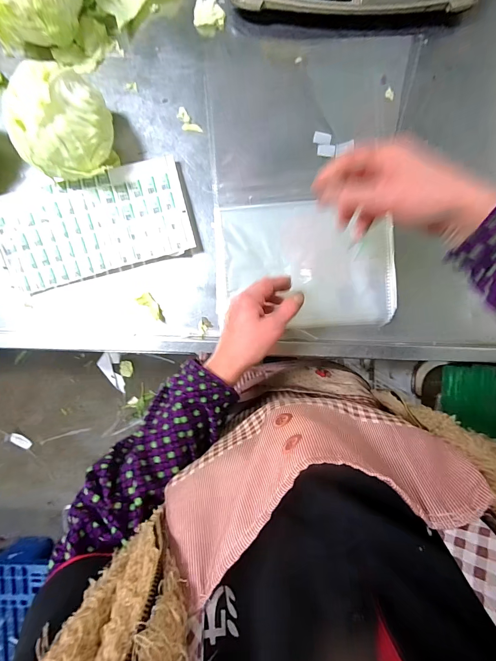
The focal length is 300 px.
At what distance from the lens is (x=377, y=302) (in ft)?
1.470

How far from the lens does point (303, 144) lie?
1.458 ft

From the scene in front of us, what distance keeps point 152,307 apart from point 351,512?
369 mm

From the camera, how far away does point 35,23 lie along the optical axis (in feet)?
1.271

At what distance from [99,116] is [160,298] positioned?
0.767 feet

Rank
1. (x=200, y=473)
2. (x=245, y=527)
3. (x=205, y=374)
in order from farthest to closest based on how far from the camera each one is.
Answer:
1. (x=205, y=374)
2. (x=200, y=473)
3. (x=245, y=527)

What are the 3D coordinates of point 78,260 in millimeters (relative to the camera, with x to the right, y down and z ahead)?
(-243, -100, 435)

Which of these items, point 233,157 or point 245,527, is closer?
point 245,527

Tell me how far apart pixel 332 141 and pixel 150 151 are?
26.4 centimetres

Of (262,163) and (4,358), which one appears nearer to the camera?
(262,163)

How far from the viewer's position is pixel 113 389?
120.8cm

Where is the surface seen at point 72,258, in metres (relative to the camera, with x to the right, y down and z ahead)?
(-0.252, -0.104, 0.436)

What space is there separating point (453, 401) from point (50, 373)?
4.386 ft

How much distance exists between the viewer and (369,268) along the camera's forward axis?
1.443ft

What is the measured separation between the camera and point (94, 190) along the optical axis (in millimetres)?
426

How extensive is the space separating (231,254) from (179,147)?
0.175 m

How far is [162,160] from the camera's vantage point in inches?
16.90

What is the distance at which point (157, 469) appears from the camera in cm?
29.8

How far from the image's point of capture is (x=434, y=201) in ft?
0.807

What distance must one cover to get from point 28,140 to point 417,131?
51.5 centimetres

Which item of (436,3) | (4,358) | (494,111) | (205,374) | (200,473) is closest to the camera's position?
(200,473)

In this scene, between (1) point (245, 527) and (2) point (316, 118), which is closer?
(1) point (245, 527)

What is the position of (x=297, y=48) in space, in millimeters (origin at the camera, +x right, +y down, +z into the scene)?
(71, -406, 438)
